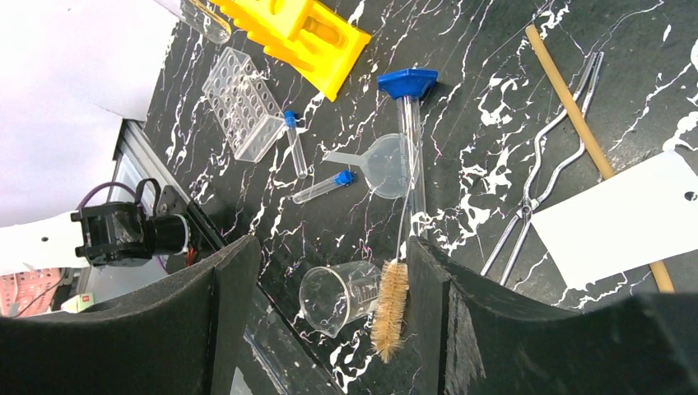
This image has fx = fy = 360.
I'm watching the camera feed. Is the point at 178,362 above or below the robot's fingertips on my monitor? Below
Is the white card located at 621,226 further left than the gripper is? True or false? False
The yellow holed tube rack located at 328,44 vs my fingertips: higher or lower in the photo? Higher
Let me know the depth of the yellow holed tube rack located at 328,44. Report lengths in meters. 0.379 metres
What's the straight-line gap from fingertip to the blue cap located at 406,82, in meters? 0.196 metres
